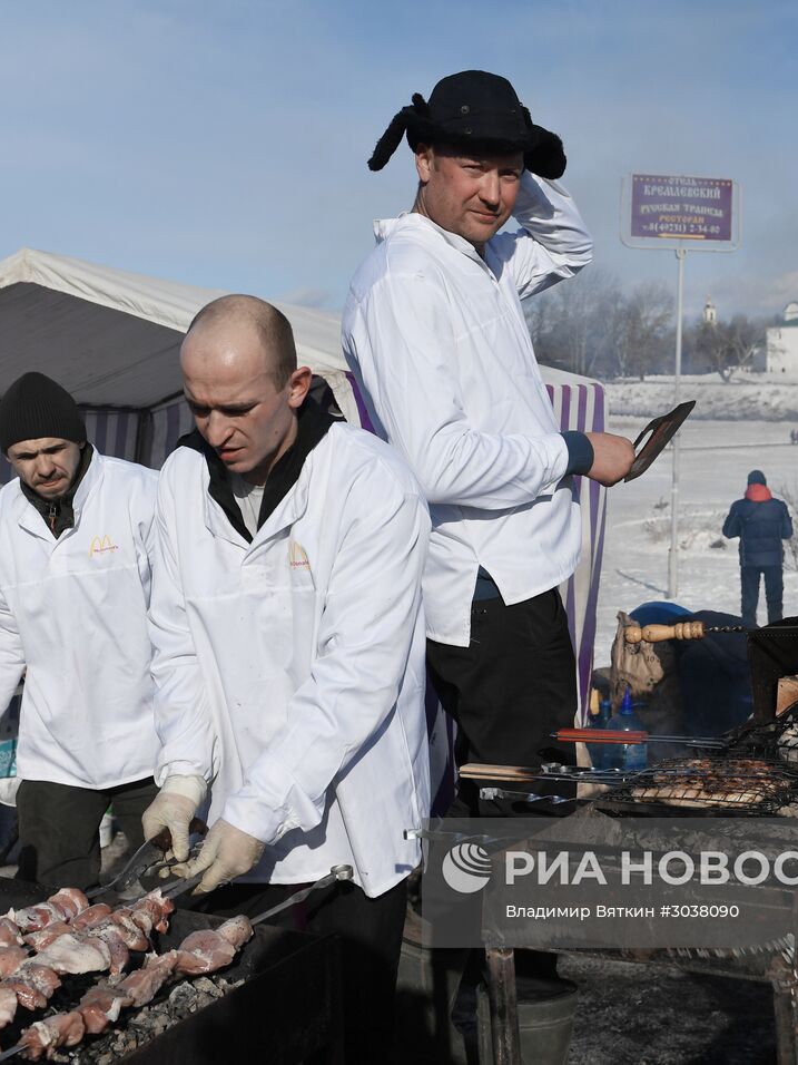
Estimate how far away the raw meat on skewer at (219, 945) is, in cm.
224.8
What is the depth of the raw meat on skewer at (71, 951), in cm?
219.9
